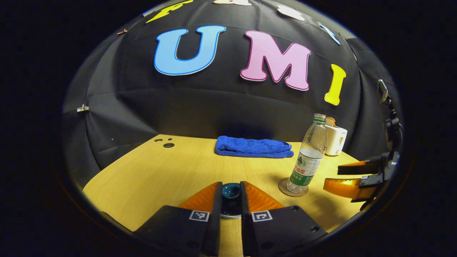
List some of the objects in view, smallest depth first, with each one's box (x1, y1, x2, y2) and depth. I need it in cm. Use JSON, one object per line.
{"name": "clear plastic bottle", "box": [286, 114, 327, 193], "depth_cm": 19.2}
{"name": "pink letter", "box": [240, 30, 311, 91], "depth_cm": 35.4}
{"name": "blue towel", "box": [215, 136, 294, 158], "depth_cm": 47.1}

